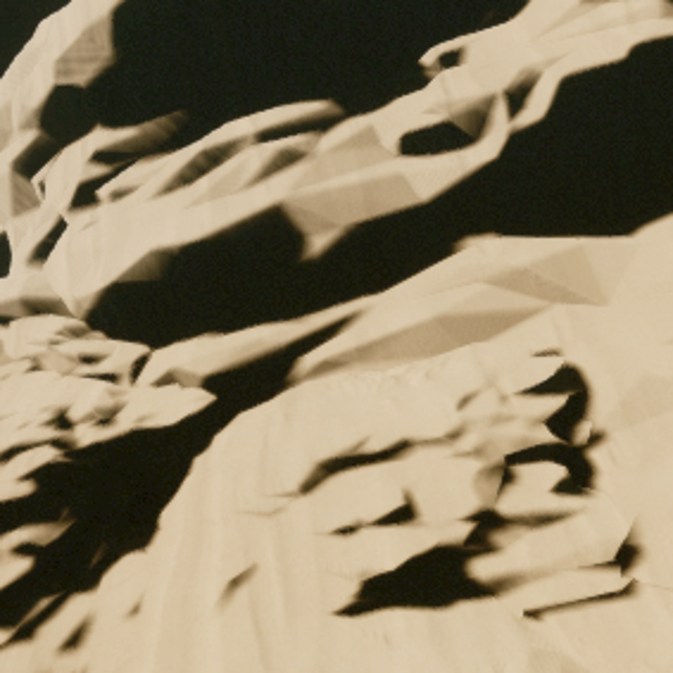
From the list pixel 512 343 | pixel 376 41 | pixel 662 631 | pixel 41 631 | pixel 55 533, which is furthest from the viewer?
pixel 376 41

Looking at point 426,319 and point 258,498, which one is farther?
point 426,319

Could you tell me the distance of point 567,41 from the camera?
13.1 metres

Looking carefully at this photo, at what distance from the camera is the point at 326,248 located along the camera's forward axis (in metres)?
13.3

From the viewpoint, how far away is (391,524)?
10164 millimetres

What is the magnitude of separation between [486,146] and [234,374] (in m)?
5.80

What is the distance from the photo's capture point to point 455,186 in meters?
13.2

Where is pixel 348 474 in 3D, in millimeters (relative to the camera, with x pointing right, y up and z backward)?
(118, -1853, -10774)

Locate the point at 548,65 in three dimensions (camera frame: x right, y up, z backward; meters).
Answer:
(3.53, 4.62, -12.77)

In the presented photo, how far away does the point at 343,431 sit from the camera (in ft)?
36.2

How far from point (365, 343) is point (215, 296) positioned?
2.88 meters

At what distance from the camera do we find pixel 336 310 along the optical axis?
43.0 ft

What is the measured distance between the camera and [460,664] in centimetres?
867

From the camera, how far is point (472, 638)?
29.6 feet

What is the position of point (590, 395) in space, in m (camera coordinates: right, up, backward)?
(3.62, -0.80, -11.43)

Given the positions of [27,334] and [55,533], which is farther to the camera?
[27,334]

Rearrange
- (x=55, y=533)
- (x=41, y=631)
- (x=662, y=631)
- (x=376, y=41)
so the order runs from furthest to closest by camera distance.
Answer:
(x=376, y=41) > (x=55, y=533) > (x=41, y=631) > (x=662, y=631)

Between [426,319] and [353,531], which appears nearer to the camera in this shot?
[353,531]

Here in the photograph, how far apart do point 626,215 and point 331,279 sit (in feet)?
17.1

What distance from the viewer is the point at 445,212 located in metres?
13.5

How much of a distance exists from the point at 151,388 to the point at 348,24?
7.97 meters

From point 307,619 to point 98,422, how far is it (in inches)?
187

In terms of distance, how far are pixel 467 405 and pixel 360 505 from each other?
2.10 m
